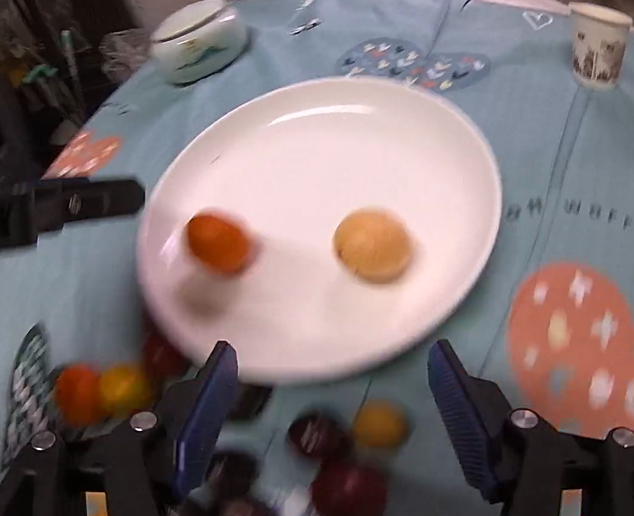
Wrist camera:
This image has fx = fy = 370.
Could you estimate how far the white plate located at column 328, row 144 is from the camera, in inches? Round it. 11 in
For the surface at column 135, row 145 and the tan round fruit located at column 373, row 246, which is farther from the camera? The surface at column 135, row 145
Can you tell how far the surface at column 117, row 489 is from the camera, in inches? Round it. 2 in
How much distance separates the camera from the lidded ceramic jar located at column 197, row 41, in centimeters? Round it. 38 cm
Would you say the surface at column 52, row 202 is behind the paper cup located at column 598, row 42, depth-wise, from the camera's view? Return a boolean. False
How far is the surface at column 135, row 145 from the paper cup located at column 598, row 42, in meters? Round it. 0.51 m
